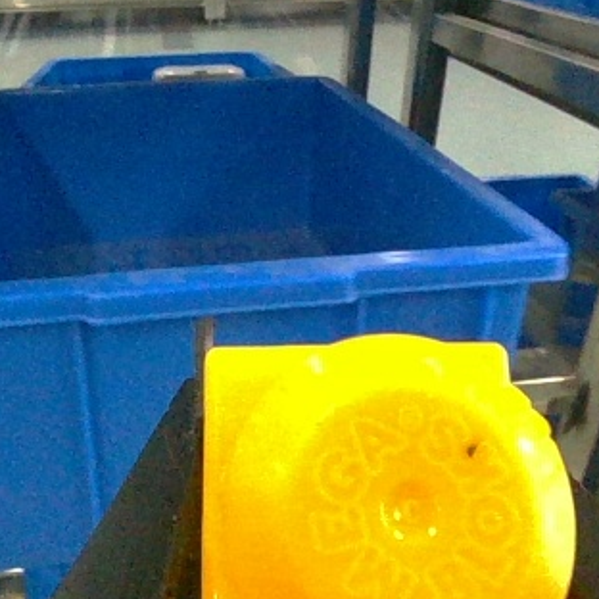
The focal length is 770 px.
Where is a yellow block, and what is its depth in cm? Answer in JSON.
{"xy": [388, 507], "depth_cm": 6.2}
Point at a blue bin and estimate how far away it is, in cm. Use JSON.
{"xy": [22, 323], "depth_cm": 32.8}
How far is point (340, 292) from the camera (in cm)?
34.9
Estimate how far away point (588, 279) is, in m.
0.63
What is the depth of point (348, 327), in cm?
36.2
